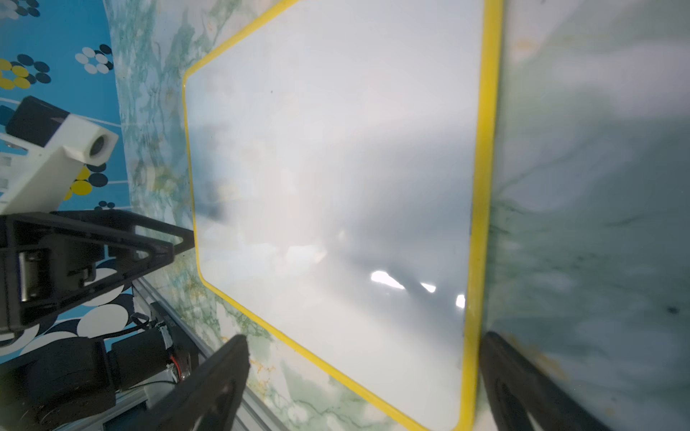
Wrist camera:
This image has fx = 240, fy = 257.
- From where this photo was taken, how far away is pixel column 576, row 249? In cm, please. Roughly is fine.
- ~8 cm
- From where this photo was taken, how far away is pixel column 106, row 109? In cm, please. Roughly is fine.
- ~50 cm
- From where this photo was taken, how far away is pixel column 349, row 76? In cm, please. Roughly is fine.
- ~12 cm
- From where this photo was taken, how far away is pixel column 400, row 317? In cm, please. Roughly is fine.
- ~12 cm
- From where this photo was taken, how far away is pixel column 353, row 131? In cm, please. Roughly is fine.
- ~13 cm
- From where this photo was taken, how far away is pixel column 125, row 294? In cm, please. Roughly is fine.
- ~53 cm
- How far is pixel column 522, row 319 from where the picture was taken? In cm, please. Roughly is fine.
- ~9 cm
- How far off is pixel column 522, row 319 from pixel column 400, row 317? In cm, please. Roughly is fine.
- ~5 cm
